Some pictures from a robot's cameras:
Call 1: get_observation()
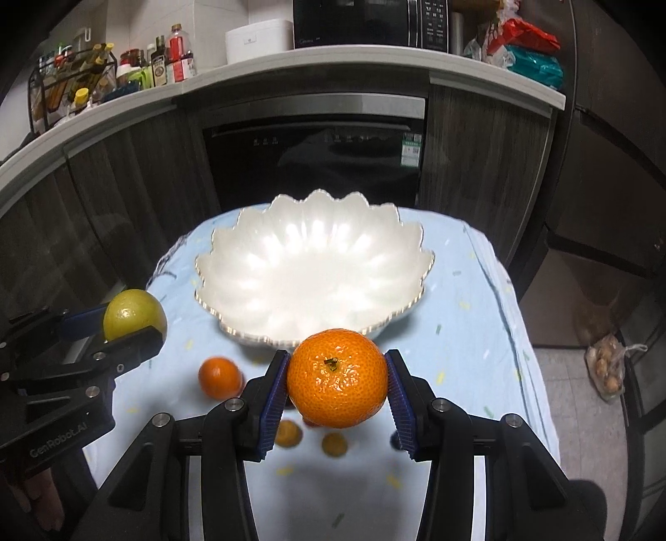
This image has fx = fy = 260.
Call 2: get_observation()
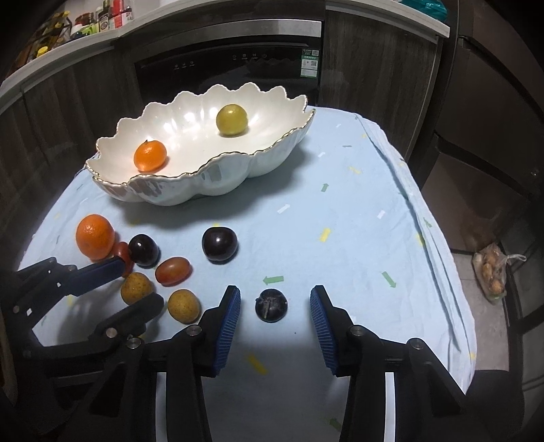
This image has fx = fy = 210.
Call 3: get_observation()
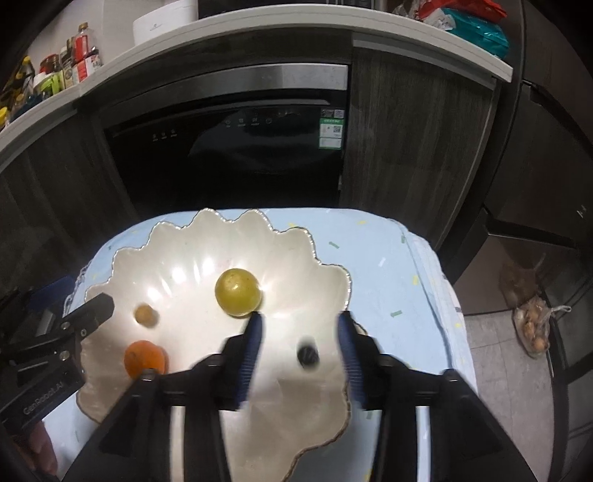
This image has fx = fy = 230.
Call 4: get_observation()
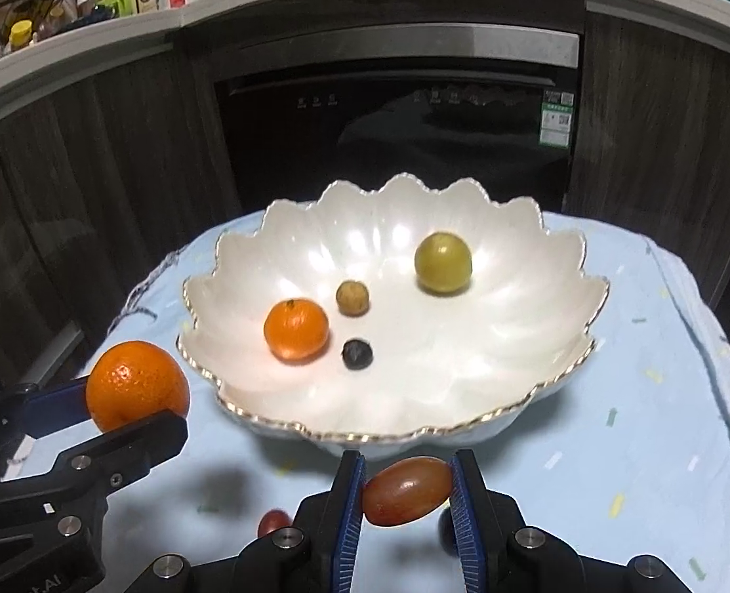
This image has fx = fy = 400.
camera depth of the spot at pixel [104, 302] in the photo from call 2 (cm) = 13
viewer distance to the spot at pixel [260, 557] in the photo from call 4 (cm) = 7
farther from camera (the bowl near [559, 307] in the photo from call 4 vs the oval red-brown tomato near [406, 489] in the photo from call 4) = bowl
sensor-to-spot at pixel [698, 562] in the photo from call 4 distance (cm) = 12
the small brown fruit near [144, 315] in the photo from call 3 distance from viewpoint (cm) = 20
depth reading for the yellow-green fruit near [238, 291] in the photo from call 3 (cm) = 21
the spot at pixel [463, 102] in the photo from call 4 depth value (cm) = 52
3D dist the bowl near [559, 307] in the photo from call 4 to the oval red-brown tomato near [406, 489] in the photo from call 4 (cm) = 20
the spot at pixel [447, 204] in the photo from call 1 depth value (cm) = 59
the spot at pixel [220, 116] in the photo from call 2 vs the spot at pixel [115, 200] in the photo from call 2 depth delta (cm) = 5
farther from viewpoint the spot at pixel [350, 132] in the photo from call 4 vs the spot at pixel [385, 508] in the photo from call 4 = spot at pixel [350, 132] in the photo from call 4
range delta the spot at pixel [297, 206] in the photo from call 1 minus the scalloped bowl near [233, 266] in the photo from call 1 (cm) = 6
